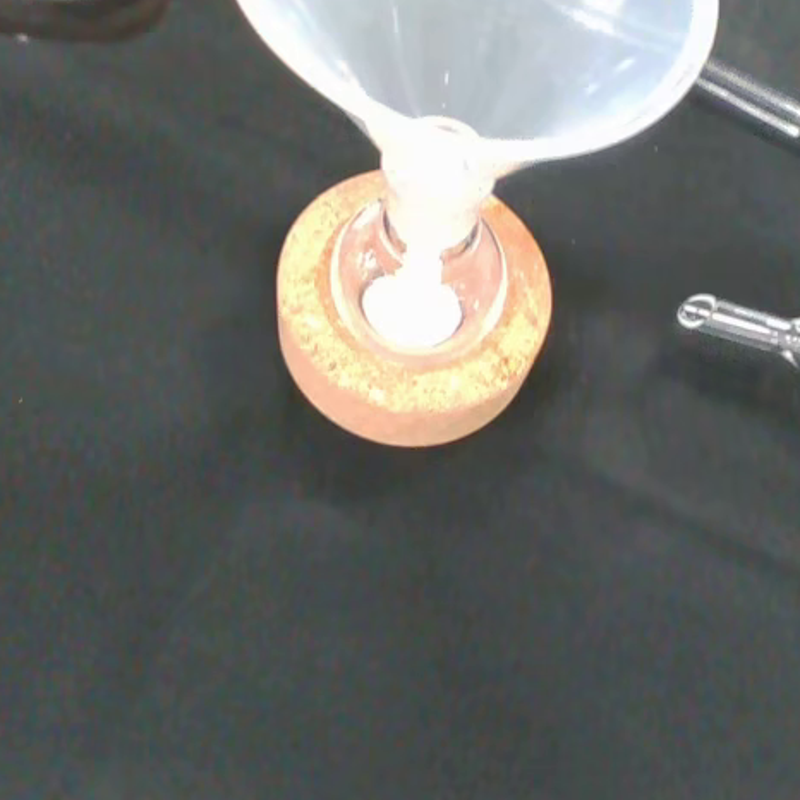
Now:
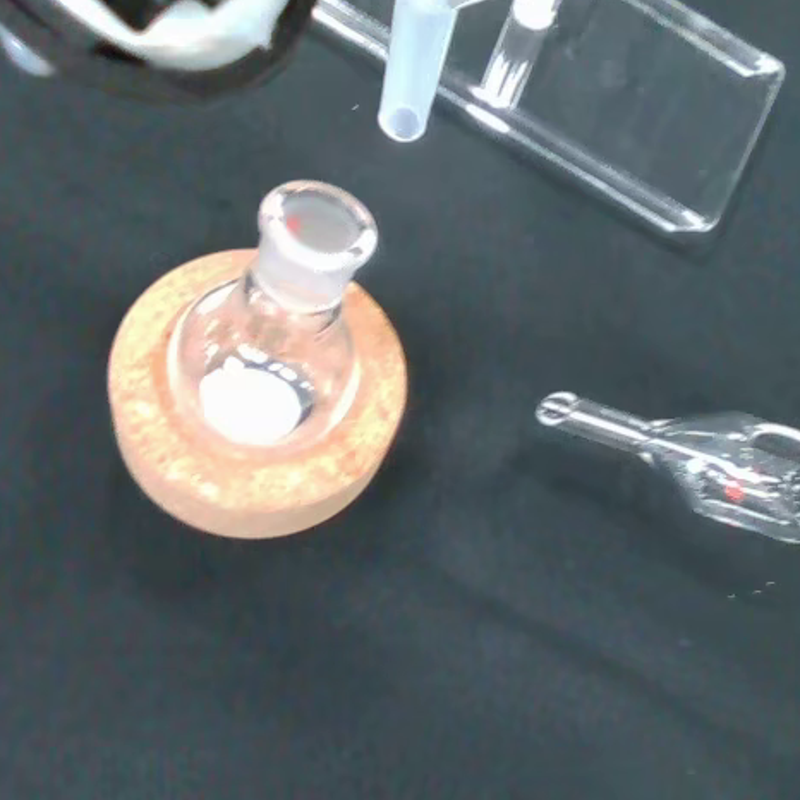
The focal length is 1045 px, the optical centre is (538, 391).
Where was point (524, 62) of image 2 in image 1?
out of view
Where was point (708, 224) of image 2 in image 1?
out of view
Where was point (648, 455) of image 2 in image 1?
[789, 354]
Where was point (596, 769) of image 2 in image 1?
[757, 657]
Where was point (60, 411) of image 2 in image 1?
[230, 331]
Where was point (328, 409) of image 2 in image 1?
[481, 317]
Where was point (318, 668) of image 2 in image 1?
[486, 565]
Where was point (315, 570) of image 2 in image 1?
[475, 474]
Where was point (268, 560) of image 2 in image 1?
[431, 465]
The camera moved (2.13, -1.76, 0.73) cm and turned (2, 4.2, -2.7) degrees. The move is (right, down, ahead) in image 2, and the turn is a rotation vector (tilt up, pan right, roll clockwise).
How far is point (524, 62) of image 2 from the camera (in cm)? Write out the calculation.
Same point in image 1: out of view, so can't triangulate
Depth by eye ~ 40.1 cm
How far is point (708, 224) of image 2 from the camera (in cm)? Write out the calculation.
Same point in image 1: out of view, so can't triangulate
Depth by eye ~ 39.9 cm
